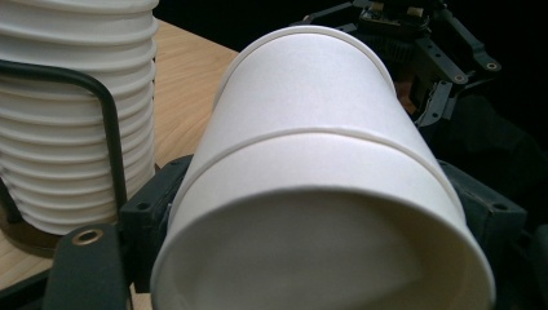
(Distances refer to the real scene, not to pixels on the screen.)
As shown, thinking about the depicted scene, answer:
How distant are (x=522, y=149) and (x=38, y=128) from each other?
37.4cm

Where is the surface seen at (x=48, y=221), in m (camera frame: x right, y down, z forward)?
(-0.139, 0.041, 0.171)

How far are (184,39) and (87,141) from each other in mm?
465

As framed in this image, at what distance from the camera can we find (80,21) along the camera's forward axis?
11.3 cm

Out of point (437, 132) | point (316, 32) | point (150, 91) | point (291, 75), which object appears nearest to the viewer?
point (291, 75)

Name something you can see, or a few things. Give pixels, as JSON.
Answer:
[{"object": "cup", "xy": [317, 187]}]

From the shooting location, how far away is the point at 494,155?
26.7 cm

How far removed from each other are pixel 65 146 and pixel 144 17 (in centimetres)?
7.7

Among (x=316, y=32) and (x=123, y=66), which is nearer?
(x=316, y=32)

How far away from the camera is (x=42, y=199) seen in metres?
0.162

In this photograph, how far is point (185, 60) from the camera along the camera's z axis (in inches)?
18.65

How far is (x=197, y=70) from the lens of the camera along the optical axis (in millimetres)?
454

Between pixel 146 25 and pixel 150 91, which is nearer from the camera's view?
pixel 146 25

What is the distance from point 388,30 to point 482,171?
0.182 metres

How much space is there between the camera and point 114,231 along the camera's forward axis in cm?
6.5

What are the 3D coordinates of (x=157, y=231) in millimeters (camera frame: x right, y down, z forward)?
(-28, 18, 67)

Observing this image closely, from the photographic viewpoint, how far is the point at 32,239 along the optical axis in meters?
0.175

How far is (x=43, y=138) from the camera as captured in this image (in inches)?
5.37
